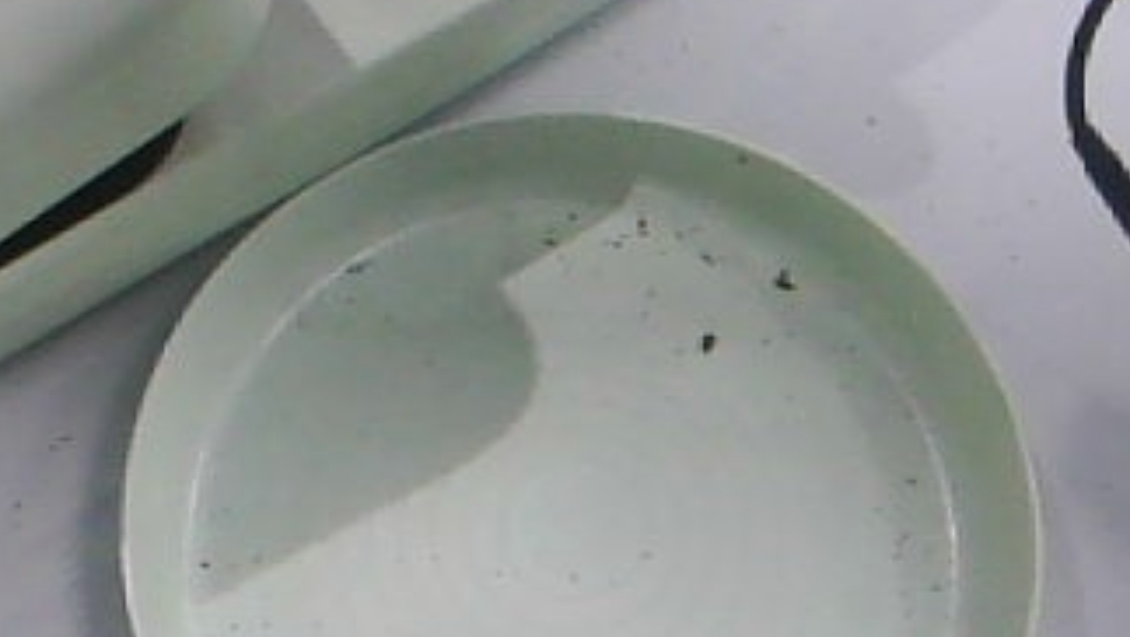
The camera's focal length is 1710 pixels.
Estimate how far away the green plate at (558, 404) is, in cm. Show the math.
Real size ≈ 18.3 cm
Edges: (160, 365), (1032, 597)
Size in the image = sqrt((1032 - 160)^2 + (597 - 365)^2) = 902 px
Distance = focal length * real size / size in the image = 1710 * 18.3 / 902 = 34.7 cm
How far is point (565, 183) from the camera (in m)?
0.39
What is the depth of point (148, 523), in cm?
34.7
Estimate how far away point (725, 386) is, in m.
0.37
